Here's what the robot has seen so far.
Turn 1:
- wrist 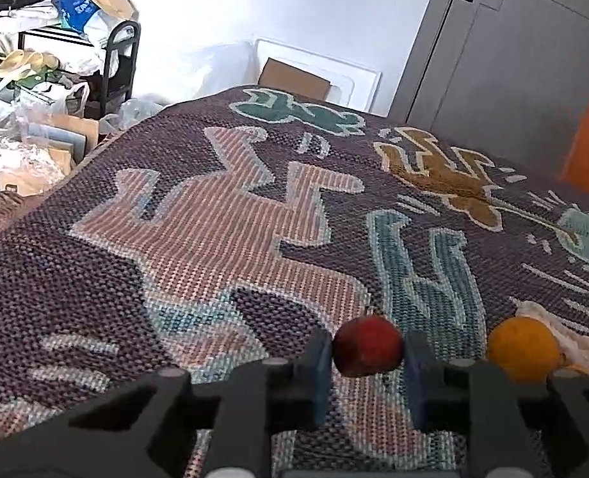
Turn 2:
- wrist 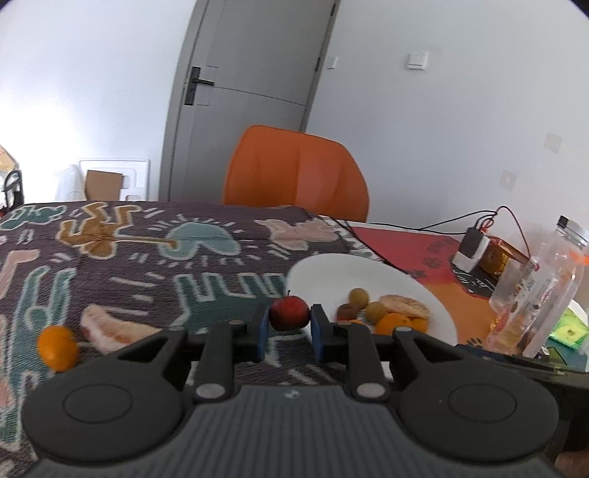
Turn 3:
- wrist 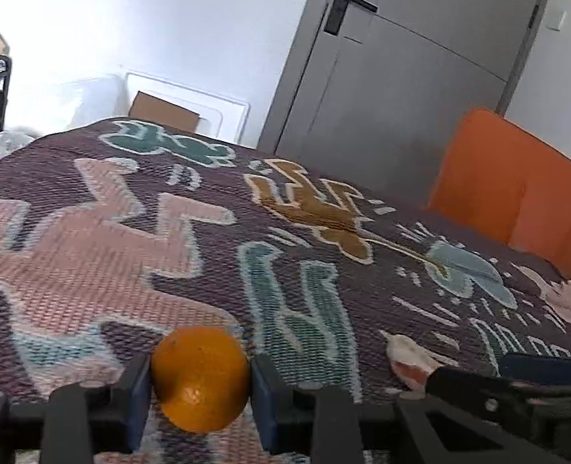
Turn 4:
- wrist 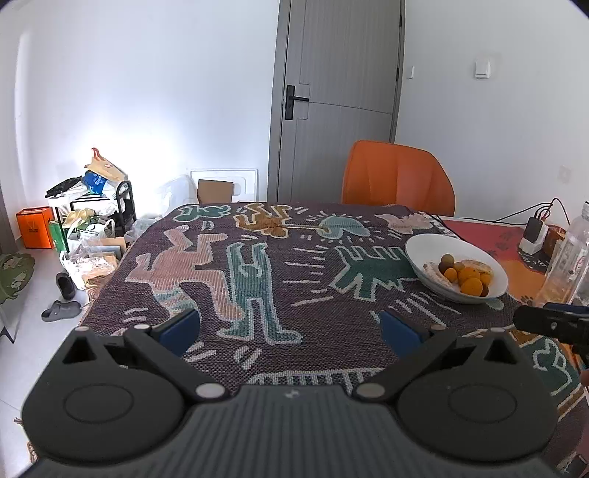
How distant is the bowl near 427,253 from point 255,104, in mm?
Best guess: 1515 mm.
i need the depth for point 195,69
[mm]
Maybe 1397 mm.
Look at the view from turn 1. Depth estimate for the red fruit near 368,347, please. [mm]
I'd say 129 mm.
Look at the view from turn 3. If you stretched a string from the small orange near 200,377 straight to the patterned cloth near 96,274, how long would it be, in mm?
I'd say 125 mm.
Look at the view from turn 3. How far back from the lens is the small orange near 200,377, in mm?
It's 123 mm away.
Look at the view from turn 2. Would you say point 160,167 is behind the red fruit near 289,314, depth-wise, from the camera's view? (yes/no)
yes
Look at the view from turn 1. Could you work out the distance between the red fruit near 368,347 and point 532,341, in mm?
That's roughly 108 mm.
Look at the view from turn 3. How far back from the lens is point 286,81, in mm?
The camera is 1606 mm from point 286,81.
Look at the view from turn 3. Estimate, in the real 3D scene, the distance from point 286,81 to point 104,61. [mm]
650 mm or so.
